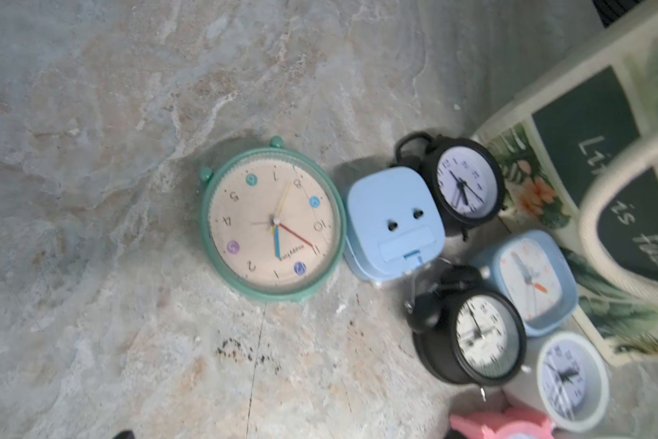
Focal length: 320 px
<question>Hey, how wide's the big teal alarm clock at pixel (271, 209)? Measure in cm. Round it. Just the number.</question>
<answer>12</answer>
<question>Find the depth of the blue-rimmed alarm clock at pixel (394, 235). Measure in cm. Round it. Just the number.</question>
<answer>29</answer>
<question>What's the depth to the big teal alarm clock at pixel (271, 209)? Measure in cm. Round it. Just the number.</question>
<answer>27</answer>
